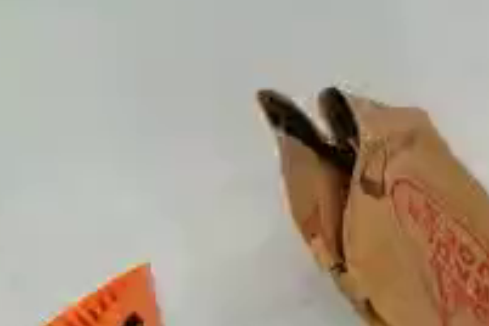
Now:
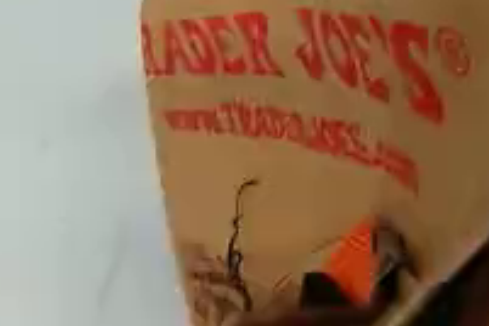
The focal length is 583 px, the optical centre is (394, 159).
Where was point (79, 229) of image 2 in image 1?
out of view
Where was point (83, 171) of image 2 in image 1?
[217, 301]
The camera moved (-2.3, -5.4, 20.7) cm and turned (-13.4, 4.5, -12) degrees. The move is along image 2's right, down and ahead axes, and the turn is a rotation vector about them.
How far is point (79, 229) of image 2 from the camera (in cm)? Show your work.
Same point in image 1: out of view, so can't triangulate
Depth ≈ 46.7 cm
